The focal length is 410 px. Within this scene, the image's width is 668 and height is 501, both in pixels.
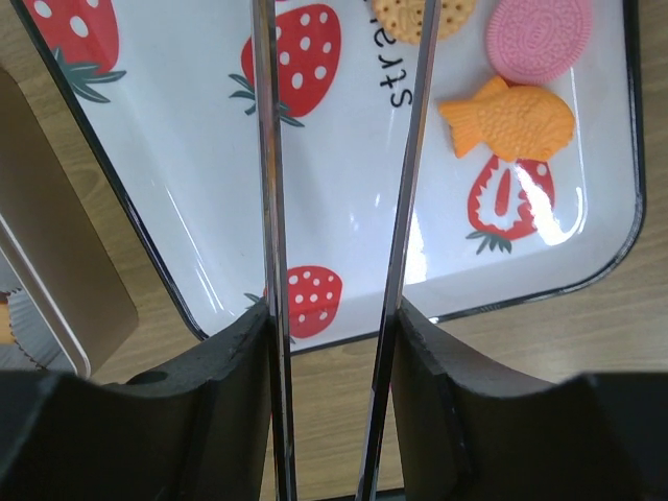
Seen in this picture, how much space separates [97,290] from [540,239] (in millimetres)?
261

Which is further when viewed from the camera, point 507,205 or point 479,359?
point 507,205

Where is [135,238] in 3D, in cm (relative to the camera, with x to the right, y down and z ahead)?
(-12.6, -0.9, 25.2)

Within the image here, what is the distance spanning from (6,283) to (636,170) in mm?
353

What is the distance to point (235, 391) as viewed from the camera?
83mm

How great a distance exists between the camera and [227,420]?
7.8cm

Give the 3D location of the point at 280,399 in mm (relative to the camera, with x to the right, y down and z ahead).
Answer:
(-18, 46, 127)

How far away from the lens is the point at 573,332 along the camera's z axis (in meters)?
0.256

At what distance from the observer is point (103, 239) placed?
0.255 meters

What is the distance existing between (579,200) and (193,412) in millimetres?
224

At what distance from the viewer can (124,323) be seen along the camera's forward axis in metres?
0.261

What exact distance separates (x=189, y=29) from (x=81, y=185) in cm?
11.4

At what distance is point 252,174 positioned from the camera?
22.7 centimetres

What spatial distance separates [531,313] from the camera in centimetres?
25.2

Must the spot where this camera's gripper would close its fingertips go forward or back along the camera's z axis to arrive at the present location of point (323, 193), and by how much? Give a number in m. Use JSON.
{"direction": "forward", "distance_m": 0.079}

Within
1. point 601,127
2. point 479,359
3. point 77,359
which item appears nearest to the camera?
point 479,359

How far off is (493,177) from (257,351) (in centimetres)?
16.7

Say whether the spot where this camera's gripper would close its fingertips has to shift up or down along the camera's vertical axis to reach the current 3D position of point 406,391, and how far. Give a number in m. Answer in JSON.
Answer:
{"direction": "down", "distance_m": 0.018}

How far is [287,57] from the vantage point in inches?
7.94

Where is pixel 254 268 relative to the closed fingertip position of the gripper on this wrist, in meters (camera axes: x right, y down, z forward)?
(-0.049, -0.008, 0.101)

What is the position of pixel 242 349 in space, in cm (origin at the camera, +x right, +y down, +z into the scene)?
(-2.2, 2.2, 9.3)

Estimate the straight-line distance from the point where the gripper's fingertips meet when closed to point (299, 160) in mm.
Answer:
101

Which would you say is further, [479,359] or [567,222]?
[567,222]

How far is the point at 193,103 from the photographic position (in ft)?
0.701

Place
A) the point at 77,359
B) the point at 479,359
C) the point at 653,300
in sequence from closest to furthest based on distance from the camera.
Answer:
the point at 479,359, the point at 77,359, the point at 653,300

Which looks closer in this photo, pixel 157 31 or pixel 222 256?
pixel 157 31

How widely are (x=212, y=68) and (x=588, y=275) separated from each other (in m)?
0.226
